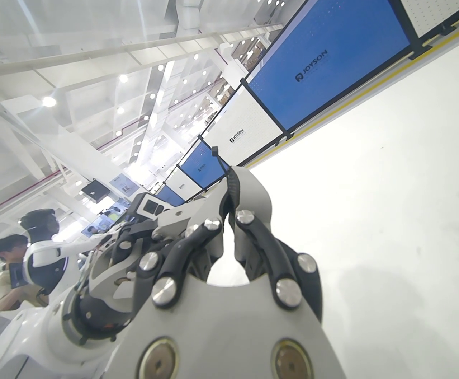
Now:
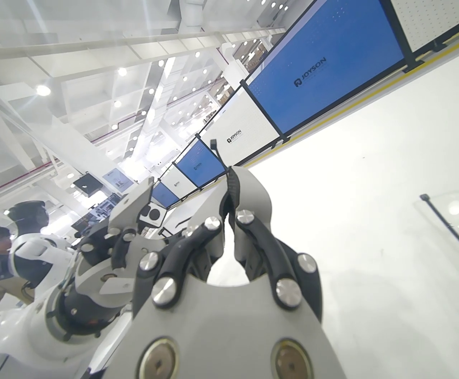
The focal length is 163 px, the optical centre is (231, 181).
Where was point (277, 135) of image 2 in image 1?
[280, 132]
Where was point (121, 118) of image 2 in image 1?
[125, 124]
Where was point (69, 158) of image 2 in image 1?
[76, 166]
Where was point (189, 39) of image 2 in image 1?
[187, 42]
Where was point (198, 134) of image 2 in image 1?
[200, 135]
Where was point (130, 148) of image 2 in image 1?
[135, 153]
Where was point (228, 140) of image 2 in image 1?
[231, 140]
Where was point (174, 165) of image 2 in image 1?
[178, 168]
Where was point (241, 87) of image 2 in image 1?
[242, 85]
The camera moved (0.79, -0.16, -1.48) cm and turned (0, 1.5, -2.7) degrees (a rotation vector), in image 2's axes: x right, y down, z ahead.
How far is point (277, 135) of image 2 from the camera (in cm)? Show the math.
Same point in image 1: (280, 132)
Lens distortion: small
Corrected for the turn = (280, 132) rotated by (0, -1.5, 2.7) degrees = (278, 135)
Parallax in x = 278 - 277 = 1 px, too small to triangulate
Depth ≈ 249.7 cm
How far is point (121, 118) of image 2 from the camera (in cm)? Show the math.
Same point in image 1: (125, 124)
Lens distortion: small
Corrected for the turn = (125, 124) rotated by (0, -1.5, 2.7) degrees = (122, 118)
Parallax in x = 122 - 121 = 1 px, too small to triangulate
Depth ≈ 656.9 cm
